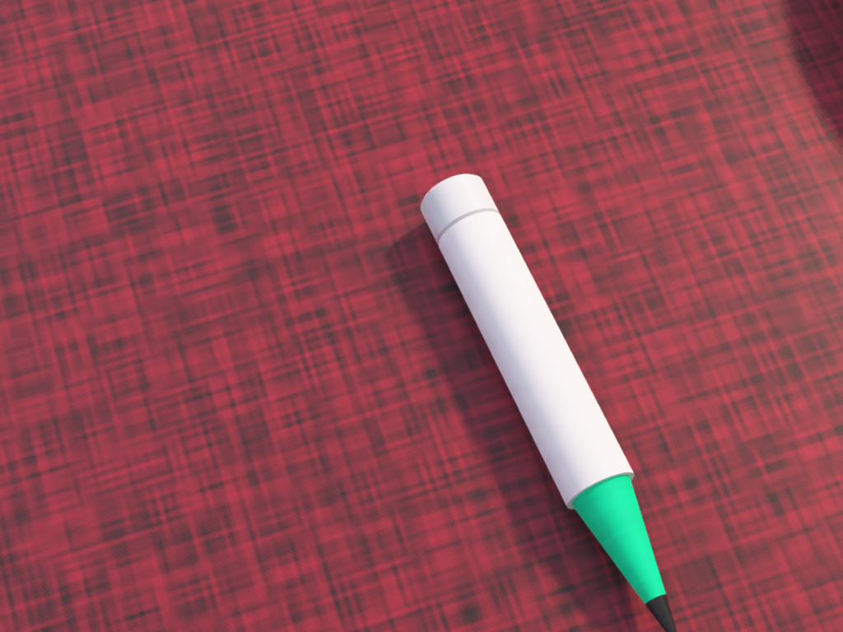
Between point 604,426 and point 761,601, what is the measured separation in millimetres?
52

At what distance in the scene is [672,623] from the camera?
1.133 feet

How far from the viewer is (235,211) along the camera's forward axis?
399 mm

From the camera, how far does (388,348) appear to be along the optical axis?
0.383 meters

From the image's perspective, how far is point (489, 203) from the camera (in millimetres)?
384

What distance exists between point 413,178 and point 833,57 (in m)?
0.114

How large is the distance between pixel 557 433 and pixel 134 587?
0.327 feet

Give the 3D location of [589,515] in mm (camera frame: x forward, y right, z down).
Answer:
(354, 37, 44)

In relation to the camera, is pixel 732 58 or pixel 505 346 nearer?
pixel 505 346

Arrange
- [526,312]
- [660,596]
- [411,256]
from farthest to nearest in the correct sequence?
1. [411,256]
2. [526,312]
3. [660,596]

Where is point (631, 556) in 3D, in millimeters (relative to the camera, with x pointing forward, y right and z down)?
(349, 45, 52)

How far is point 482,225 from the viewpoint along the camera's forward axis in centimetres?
37.9

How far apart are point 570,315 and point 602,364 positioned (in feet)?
0.047

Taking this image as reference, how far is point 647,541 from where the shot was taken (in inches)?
13.84

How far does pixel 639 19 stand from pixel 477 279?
0.312 feet

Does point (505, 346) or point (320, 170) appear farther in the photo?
point (320, 170)

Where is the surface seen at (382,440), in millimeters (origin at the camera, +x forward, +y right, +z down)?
(373, -9, 29)

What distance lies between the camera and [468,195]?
0.382 m

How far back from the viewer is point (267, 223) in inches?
15.66

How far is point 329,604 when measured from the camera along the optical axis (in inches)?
14.06

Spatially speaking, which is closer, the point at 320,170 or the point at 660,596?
the point at 660,596

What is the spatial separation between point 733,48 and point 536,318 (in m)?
0.102

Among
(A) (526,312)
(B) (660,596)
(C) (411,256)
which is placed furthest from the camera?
(C) (411,256)
